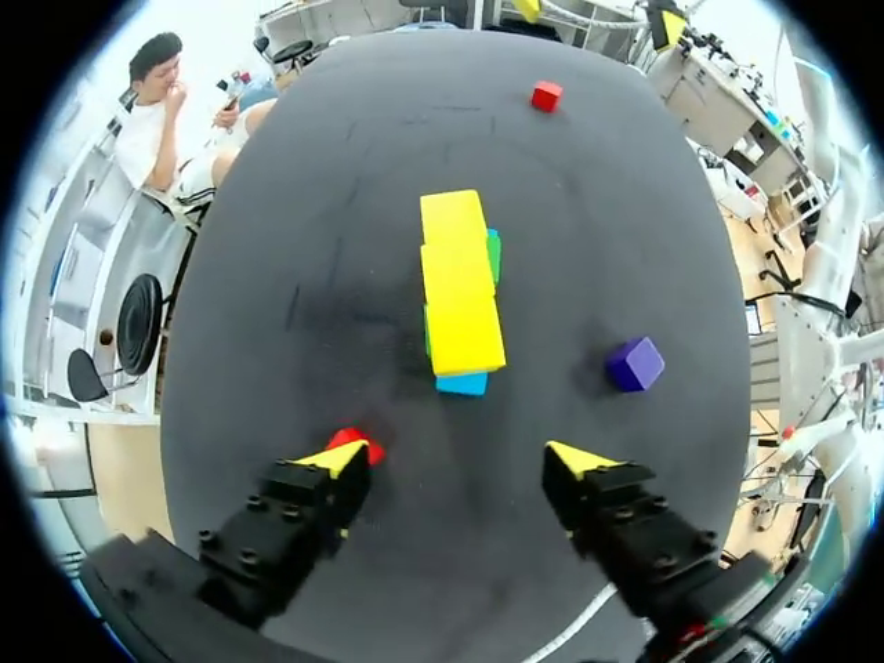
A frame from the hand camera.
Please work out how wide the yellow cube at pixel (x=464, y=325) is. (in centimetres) 3.0 cm
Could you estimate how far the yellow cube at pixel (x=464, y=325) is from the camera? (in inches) 4.9 in
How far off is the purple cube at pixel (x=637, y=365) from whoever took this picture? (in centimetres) 18.2 cm
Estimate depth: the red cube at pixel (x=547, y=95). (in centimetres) 25.0 cm
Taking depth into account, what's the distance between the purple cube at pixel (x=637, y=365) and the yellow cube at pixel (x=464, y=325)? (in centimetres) 14.3 cm
